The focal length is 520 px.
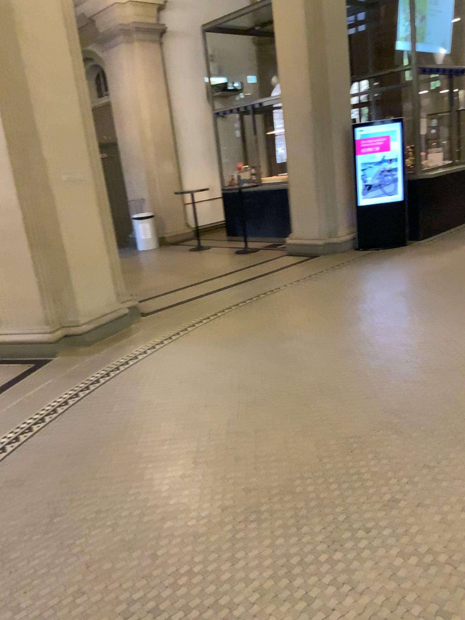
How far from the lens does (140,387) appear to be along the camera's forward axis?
387 centimetres

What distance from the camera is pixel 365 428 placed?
292cm

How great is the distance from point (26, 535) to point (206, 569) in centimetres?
91

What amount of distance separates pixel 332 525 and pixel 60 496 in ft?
4.54

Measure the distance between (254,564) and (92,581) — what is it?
0.66 metres

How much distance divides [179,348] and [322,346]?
49.0 inches

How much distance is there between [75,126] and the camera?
479cm

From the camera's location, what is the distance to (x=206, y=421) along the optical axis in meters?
3.23

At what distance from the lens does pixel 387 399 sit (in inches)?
126

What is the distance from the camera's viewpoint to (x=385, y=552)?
6.65ft

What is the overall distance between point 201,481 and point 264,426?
23.9 inches

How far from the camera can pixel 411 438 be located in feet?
9.05

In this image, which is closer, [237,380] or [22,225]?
[237,380]

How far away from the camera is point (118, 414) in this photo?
3.47 meters

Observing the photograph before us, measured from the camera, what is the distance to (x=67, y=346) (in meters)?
4.91

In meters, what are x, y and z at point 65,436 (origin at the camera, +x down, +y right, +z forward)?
(0.84, -1.05, 3.27)

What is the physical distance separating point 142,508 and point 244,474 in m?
0.53

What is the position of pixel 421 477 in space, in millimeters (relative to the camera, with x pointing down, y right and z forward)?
(819, 894, 2436)

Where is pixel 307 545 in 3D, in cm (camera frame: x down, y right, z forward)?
(99, 31, 212)
